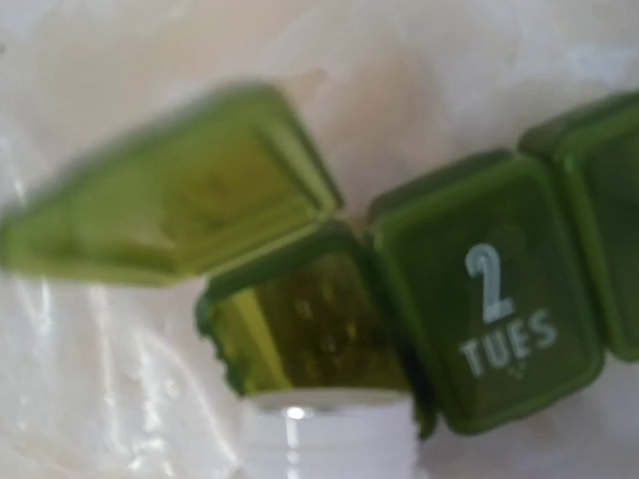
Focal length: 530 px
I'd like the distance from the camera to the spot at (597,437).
Around 10.5 centimetres
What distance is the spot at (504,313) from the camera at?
Around 7.6 centimetres
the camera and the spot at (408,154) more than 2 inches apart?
Yes
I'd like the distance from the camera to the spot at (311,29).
Around 9.4 centimetres
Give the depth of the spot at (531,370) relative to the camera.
Around 7.7 centimetres
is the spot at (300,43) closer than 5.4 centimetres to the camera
No
